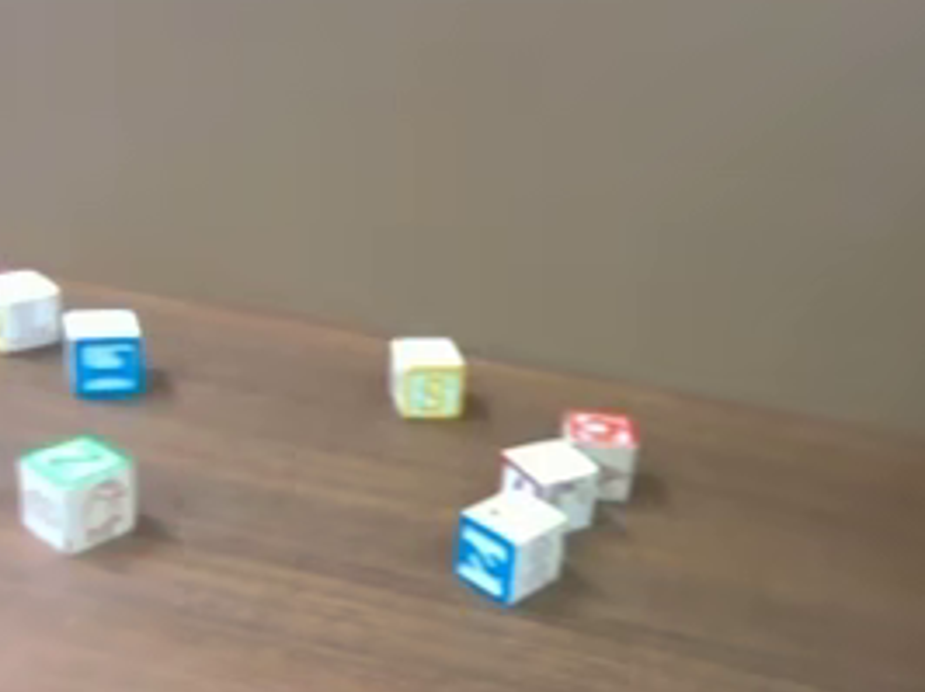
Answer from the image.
Prompt: How much jaw opening does the pale cube seen at (505, 526) require? I need it in mm. Leave out the unit.
Response: 41

Prompt: What's the z-distance of the pale cube seen at (505, 526) from the camera? I need it in mm. Leave out the unit.
Response: 433

